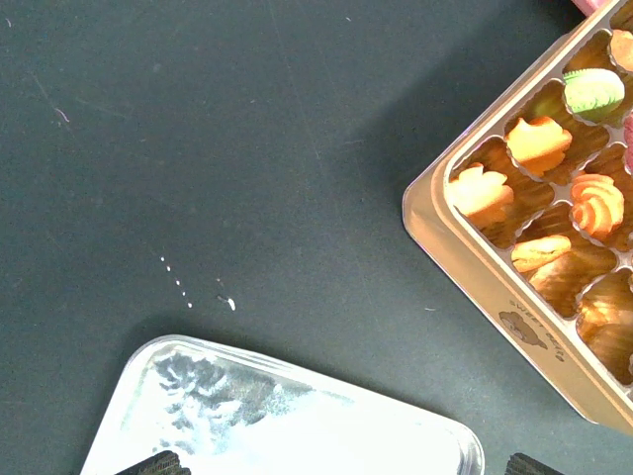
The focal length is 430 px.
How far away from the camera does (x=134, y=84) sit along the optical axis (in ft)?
0.745

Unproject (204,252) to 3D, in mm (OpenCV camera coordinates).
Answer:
(-56, 8, 221)

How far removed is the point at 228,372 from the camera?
21.2 cm

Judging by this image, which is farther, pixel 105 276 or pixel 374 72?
pixel 374 72

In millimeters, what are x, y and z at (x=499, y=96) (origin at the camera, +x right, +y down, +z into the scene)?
(111, -85, 252)

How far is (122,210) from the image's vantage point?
8.62 inches

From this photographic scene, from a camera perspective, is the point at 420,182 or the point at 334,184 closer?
the point at 420,182

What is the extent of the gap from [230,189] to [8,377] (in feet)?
0.439

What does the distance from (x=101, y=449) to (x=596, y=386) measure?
0.231m

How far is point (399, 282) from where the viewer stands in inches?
9.11

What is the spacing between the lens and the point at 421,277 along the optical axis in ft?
0.765

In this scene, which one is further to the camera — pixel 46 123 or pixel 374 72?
pixel 374 72

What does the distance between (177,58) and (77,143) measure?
0.219 ft

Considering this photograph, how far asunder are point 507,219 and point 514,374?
9.0cm

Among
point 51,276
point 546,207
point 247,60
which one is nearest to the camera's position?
point 546,207

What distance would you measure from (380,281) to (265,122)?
0.345ft

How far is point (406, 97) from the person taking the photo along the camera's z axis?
24.5 centimetres

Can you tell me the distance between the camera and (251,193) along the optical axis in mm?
228

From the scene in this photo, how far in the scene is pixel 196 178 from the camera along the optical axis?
225 mm

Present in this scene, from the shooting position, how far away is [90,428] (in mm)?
206

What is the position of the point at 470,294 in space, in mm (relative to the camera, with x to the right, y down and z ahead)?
(85, 31, 231)

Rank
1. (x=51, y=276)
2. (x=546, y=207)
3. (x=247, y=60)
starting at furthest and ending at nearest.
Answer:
(x=247, y=60) > (x=51, y=276) > (x=546, y=207)

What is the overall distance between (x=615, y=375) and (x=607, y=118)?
0.438 feet
